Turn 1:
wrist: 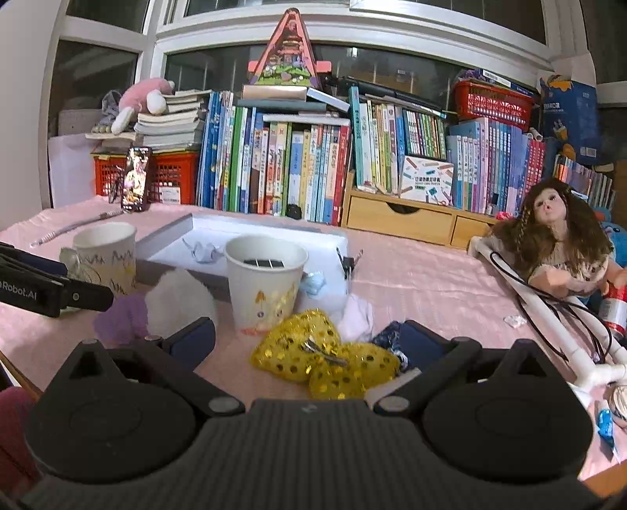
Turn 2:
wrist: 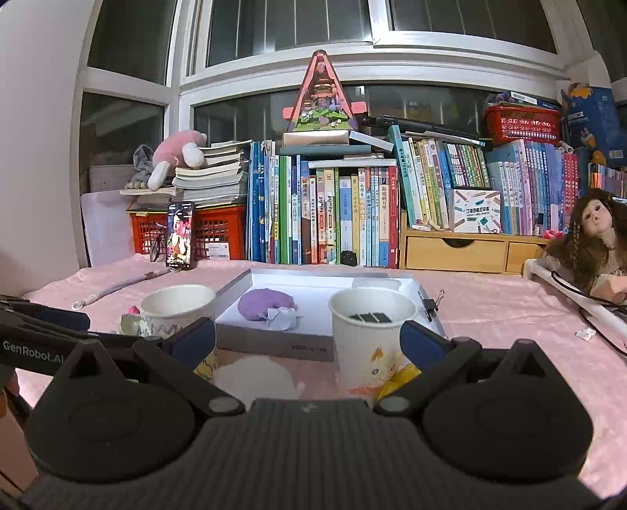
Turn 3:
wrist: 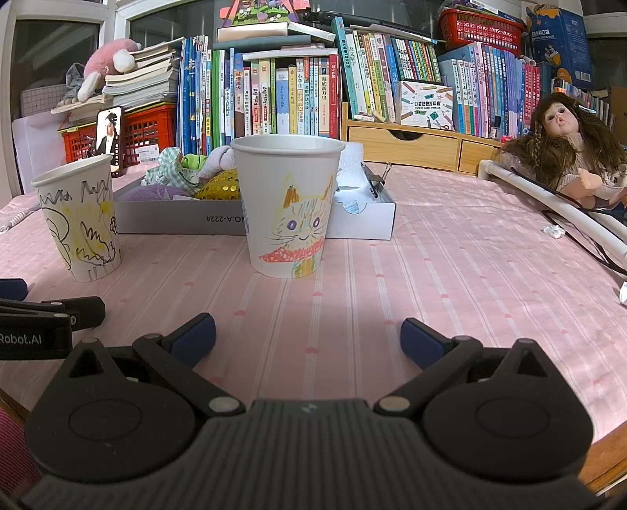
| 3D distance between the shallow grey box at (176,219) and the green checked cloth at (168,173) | 7.7 cm |
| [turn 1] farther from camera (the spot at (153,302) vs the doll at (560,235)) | The doll at (560,235) |
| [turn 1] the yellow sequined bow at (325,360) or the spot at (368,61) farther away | The spot at (368,61) |
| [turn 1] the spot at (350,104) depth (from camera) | 59.9 cm |
